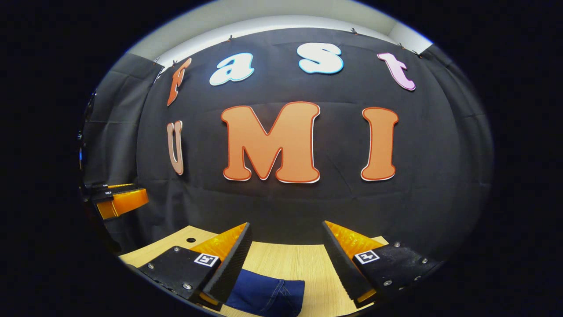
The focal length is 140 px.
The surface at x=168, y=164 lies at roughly 0.659 meters from the camera.
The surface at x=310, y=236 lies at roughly 0.528 meters from the camera.
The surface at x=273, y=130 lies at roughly 0.462 meters from the camera.
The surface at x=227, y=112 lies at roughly 0.493 meters from the camera.
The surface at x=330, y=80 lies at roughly 0.392 meters from the camera.
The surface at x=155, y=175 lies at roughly 0.707 meters from the camera.
